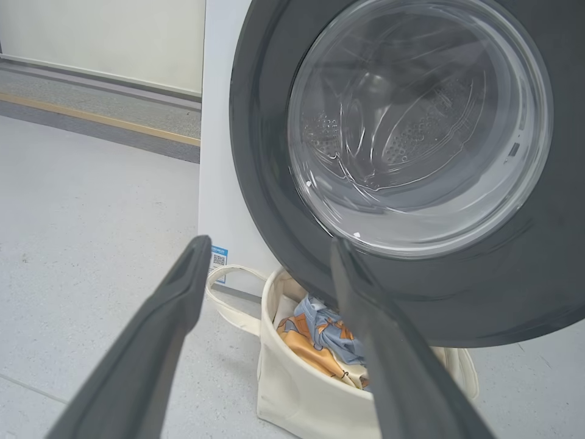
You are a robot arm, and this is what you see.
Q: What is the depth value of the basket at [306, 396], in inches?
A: Its depth is about 17 in.
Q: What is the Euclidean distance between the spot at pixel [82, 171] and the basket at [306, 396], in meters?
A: Around 1.07 m, point to point.
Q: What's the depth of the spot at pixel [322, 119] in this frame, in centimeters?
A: Around 47 cm.
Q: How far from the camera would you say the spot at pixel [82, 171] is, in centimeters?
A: It's about 104 cm away.
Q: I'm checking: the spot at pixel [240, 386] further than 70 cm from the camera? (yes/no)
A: No
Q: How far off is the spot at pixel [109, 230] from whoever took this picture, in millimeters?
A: Maybe 831 mm.
